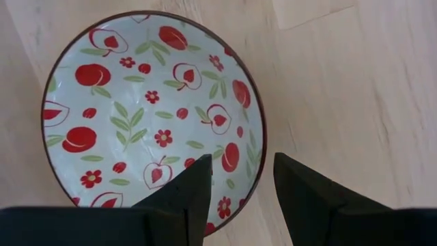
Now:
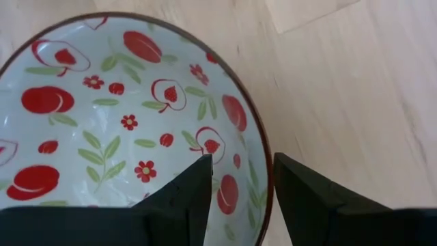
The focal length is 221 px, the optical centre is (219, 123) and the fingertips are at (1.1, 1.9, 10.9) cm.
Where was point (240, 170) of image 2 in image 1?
[242, 138]
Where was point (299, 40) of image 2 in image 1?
[297, 37]
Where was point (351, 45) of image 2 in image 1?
[340, 44]
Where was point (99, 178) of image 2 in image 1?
[125, 142]
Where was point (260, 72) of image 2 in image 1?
[262, 61]
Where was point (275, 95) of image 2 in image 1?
[274, 81]
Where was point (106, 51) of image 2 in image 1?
[142, 39]
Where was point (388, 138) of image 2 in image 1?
[361, 124]
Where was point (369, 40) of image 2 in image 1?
[355, 41]
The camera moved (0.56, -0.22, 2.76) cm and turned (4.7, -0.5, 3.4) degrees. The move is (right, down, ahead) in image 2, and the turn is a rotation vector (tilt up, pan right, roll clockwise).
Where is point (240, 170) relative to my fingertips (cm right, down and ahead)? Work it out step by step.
Same point in image 1: (242, 138)
Lens distortion: small
Without the rotation = (242, 138) rotated by (-4.7, 0.5, -3.4) degrees = (246, 155)
Parallax in y = 155 - 170 = -15 px
Pixels from centre = 155 - 123 = 32 px
Depth = (focal length × move down - pixels from centre × move ahead) / parallax = (221 × (-0.22) - 32 × 2.76) / (-15) = (-48.62 - 88.32) / (-15) = -136.94 / (-15) = 9.1 cm
Right of the camera = (x - centre x) × depth / focal length = (240 - 219) × 9.1 / 221 = 0.9 cm
Down from the camera = (y - centre y) × depth / focal length = (170 - 123) × 9.1 / 221 = 1.9 cm
Offset = (right, down, depth) - fingertips = (0.9, 1.9, 9.1) - (1.1, 1.9, 10.9) = (-0.2, 0.0, -1.8) cm
If I closed now, would that point be between the fingertips? yes
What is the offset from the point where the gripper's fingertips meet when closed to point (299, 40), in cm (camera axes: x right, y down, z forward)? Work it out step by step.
Same point in image 1: (297, 37)
Lens distortion: small
Without the rotation = (297, 37) rotated by (-4.7, 0.5, -3.4) degrees = (292, 53)
Parallax in y = 53 - 40 = 13 px
Pixels from centre = 53 - 123 = -70 px
Depth = (focal length × move down - pixels from centre × move ahead) / parallax = (221 × (-0.22) - (-70) × 2.76) / 13 = (-48.62 - (-193.2)) / 13 = 144.58 / 13 = 11.1 cm
Right of the camera = (x - centre x) × depth / focal length = (299 - 219) × 11.1 / 221 = 4.0 cm
Down from the camera = (y - centre y) × depth / focal length = (40 - 123) × 11.1 / 221 = -4.2 cm
Offset = (right, down, depth) - fingertips = (4.0, -4.2, 11.1) - (1.1, 1.9, 10.9) = (2.9, -6.1, 0.2) cm
If I closed now, would that point be between the fingertips? no
